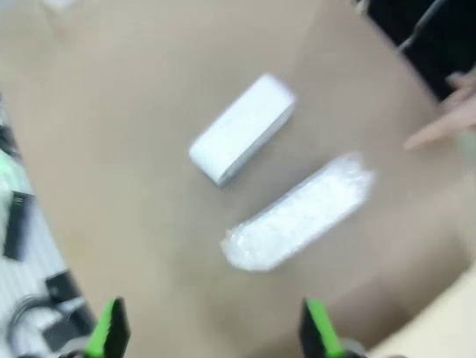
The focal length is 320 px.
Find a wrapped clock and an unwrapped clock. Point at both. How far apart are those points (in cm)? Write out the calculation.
Wrapped clock: at (301, 211), depth ≈ 31.2 cm
Unwrapped clock: at (242, 130), depth ≈ 33.5 cm
Difference across the image ≈ 10.5 cm
Depth difference = 33.5 - 31.2 = 2.3 cm
Straight-line distance = √(difference across the image² + depth difference²) = √(10.5² + 2.3²) = 10.7 cm
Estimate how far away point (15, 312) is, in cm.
59.6
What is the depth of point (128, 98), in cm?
44.0
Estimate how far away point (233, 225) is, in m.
0.40
